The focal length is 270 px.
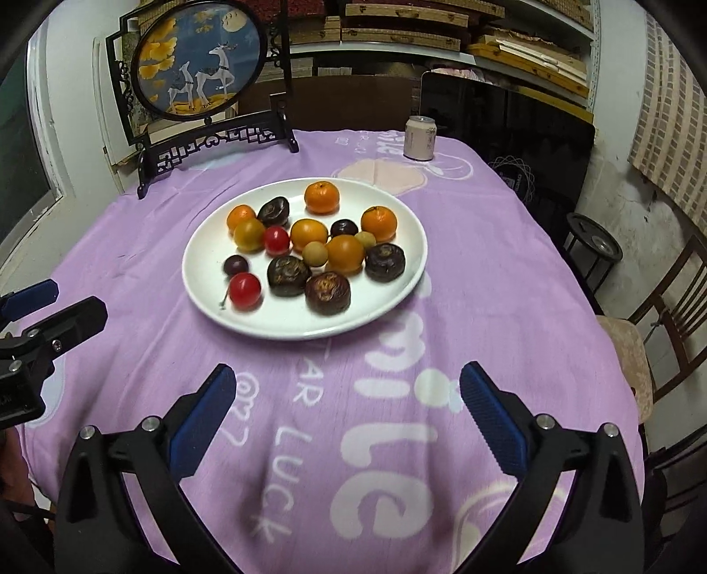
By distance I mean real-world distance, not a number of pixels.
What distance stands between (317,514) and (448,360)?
0.502ft

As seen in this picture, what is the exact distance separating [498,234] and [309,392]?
0.990 ft

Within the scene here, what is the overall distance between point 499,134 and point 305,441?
132.1 cm

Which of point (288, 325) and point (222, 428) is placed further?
point (288, 325)

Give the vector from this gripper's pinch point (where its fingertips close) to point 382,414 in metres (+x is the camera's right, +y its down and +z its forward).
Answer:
(0.022, 0.053, 0.050)

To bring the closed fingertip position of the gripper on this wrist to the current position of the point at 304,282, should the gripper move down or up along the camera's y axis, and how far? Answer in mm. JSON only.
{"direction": "up", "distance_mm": 42}

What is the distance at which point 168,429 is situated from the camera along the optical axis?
6.0 centimetres

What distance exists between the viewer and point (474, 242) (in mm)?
309

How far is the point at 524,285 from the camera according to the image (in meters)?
0.258

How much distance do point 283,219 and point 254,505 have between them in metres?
0.283

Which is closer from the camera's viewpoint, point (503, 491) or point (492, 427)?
point (492, 427)

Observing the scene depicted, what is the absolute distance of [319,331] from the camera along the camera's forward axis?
0.188 metres

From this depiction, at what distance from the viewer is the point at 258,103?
3.323ft

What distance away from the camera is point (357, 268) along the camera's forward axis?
10.13 inches

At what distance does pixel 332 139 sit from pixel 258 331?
573 millimetres

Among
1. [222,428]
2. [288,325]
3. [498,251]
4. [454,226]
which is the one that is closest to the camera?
[222,428]

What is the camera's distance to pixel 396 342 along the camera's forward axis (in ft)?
0.726

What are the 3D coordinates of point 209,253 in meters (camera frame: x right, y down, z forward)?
(-0.160, -0.040, 0.279)

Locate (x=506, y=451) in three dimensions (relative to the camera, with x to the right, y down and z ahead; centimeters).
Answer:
(4.9, 5.1, 6.4)

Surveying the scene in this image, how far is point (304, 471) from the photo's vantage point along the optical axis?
0.150 meters

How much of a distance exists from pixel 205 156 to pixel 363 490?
695 millimetres

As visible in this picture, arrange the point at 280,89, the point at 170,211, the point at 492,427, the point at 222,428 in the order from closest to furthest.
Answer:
the point at 492,427
the point at 222,428
the point at 170,211
the point at 280,89

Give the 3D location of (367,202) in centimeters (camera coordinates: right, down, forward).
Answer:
(2.2, -11.0, 33.7)

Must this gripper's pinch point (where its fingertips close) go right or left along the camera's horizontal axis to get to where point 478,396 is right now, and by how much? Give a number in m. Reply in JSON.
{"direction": "right", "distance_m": 0.048}

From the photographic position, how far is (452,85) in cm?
83.9

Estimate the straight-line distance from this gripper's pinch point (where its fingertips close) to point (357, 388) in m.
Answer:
0.075

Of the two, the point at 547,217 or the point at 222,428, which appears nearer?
the point at 222,428
